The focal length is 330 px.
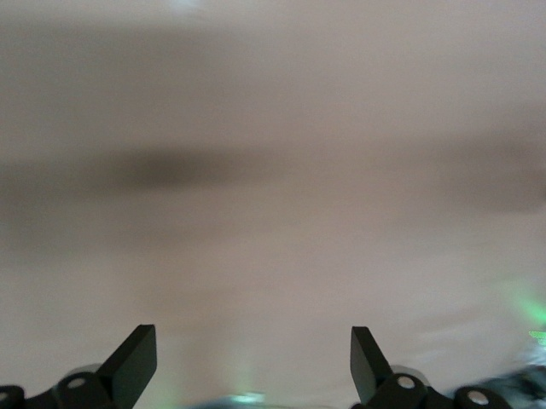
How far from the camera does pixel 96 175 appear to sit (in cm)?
33.3

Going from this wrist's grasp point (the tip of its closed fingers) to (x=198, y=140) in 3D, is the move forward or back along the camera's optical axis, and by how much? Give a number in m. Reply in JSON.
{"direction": "forward", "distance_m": 0.180}

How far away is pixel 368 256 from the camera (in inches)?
20.46

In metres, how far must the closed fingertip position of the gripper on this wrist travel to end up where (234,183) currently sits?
0.24

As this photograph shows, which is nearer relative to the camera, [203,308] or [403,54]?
[403,54]

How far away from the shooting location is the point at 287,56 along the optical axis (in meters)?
0.33

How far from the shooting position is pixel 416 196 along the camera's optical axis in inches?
18.92

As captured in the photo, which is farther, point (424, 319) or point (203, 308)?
point (424, 319)

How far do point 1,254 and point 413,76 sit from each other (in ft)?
1.61

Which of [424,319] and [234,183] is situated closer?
[234,183]

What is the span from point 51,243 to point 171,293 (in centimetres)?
15.5

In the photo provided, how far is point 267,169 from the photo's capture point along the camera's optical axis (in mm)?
386

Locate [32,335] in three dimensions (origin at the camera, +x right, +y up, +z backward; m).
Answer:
(-0.307, -0.161, -0.414)

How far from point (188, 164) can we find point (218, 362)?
0.37 meters

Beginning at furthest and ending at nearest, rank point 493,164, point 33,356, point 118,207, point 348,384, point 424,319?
point 348,384, point 424,319, point 493,164, point 33,356, point 118,207

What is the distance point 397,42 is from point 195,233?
31.3 cm

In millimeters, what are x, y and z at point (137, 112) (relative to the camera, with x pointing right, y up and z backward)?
(-131, 91, -314)

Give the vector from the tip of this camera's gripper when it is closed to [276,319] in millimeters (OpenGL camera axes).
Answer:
(12, -118, -373)

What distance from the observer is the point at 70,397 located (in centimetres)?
9.6

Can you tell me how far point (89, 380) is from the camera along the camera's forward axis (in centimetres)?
10.5

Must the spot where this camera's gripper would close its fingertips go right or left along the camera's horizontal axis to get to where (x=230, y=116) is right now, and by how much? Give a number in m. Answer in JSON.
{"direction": "left", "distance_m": 0.036}

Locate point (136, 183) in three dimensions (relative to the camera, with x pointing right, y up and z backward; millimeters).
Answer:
(-148, 26, -350)

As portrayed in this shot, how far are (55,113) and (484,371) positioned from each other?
115.7 cm

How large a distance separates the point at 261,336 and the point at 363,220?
0.845ft

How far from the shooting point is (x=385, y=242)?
513 millimetres

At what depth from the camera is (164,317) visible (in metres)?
0.46

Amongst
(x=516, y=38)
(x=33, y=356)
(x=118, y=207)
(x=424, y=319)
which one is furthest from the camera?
(x=424, y=319)
